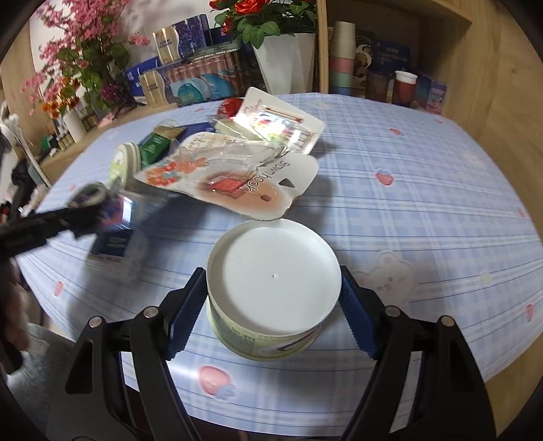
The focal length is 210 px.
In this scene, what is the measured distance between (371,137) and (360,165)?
0.307 feet

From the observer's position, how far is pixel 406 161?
0.251 meters

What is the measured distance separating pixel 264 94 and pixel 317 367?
29.0 cm

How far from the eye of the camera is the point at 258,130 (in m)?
0.246

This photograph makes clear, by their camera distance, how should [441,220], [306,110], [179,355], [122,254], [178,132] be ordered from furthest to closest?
[306,110]
[178,132]
[441,220]
[122,254]
[179,355]

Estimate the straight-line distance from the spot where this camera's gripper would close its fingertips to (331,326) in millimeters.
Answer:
60

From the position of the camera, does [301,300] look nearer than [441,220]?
Yes

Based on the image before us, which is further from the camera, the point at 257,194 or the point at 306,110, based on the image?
the point at 306,110

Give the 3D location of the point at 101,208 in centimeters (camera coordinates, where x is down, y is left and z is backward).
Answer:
(-0.9, 16.6, -15.3)

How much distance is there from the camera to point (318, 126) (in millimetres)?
234

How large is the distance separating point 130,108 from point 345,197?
111.2 centimetres

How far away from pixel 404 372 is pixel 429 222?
0.197 m

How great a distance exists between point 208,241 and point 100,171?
0.361 m

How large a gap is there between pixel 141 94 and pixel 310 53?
2.650ft

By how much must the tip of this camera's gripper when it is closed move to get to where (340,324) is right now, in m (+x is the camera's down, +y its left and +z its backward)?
(0.042, -0.049, -0.004)

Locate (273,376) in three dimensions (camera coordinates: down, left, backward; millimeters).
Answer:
(109, -1, -114)

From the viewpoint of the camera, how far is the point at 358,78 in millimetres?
538

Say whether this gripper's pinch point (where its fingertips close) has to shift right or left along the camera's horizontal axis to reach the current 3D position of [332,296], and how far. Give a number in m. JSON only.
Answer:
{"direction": "right", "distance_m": 0.029}

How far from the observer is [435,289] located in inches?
5.34

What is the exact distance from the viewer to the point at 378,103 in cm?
41.0

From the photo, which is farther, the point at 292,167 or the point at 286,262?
the point at 292,167

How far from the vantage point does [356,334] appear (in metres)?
0.078

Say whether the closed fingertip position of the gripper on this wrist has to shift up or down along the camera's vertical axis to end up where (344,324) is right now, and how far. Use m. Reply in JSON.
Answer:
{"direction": "down", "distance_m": 0.042}

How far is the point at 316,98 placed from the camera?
0.426 metres

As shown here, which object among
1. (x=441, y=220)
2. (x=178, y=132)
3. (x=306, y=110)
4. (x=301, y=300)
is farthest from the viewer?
(x=306, y=110)

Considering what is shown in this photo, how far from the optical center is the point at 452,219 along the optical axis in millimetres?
179

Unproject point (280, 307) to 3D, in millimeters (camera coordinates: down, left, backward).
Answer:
(42, -4, -92)
